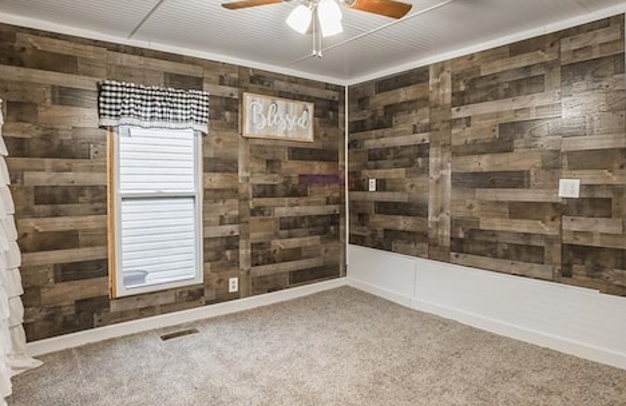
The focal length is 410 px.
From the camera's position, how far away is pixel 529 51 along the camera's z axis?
3.21 m

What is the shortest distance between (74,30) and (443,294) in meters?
3.93

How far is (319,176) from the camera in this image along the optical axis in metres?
4.74

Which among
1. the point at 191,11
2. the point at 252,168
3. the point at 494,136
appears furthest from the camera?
the point at 252,168

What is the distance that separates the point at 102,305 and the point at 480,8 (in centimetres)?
374

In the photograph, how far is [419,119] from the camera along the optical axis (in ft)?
13.4

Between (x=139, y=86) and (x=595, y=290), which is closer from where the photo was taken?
(x=595, y=290)

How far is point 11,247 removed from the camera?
2.78 meters

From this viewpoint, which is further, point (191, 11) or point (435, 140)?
point (435, 140)

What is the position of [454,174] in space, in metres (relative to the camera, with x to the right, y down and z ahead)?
(1.33, -0.27, 3.79)

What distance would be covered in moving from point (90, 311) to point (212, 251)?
1.10 metres

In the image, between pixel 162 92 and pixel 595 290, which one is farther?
pixel 162 92

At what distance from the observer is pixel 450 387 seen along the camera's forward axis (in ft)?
8.54

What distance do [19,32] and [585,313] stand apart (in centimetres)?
467

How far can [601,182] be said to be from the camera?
9.34 ft

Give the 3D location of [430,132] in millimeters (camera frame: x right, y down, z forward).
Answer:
(1163, -700, 3989)

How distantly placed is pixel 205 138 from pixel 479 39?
2.64 meters

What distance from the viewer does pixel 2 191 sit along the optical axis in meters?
2.67

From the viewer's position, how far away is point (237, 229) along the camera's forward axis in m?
4.16

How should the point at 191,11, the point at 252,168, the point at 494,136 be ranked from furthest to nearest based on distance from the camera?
the point at 252,168, the point at 494,136, the point at 191,11

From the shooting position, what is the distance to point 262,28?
324 centimetres

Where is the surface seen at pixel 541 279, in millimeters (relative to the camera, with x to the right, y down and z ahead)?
(1821, 610, 3230)

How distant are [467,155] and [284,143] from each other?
1896 mm
